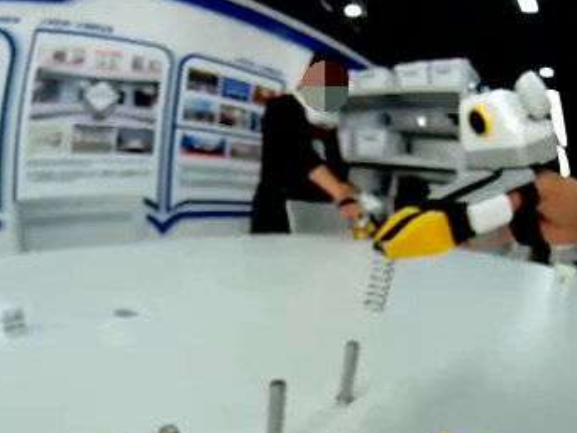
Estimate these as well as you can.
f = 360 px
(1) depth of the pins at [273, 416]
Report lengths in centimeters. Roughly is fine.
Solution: 21 cm
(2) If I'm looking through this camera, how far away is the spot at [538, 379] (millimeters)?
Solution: 325 mm
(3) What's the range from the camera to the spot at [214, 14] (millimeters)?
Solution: 2354 mm
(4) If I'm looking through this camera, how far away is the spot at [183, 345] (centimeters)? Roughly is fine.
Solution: 38 cm
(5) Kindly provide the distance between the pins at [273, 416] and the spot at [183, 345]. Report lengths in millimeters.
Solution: 199 mm
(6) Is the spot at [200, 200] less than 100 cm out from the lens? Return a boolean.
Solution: false
